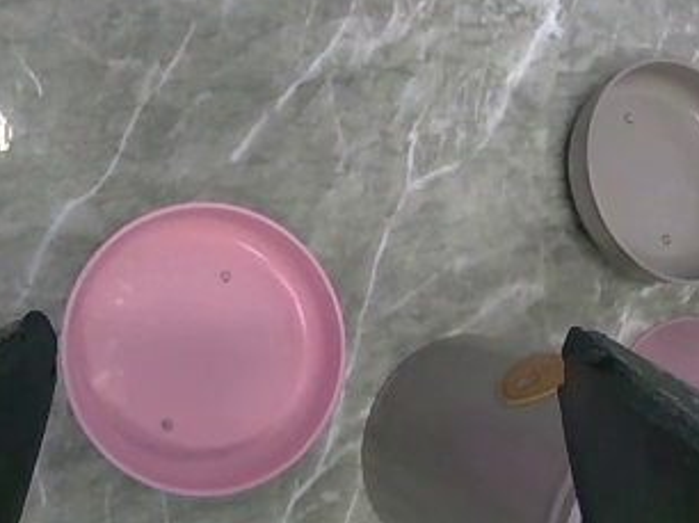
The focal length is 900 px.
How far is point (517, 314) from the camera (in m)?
0.436
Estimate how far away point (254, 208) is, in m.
0.381
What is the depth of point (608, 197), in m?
0.444
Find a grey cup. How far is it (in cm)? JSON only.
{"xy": [492, 473], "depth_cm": 31.7}
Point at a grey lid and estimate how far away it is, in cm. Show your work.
Location: (668, 170)
Edge pixels: (664, 62), (664, 279)
Span in the image = 279 - 62 = 217 px
True span ≈ 10.9 cm
Distance = focal length × true span / span in the image = 900 × 10.9 / 217 = 45.2 cm
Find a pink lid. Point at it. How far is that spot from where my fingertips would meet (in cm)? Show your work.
Where the fingertips would meet: pixel (304, 345), depth ≈ 14.9 cm
Pink lid: pixel (199, 348), depth ≈ 36.2 cm
Forward = object depth - fingertip depth = 36.2 - 14.9 = 21.3 cm
Right of the fingertips ≈ -5.1 cm
Down from the fingertips ≈ 2.7 cm
Total distance = √(forward² + right² + down²) = √(21.3² + (-5.1)² + 2.7²) = 22.1 cm
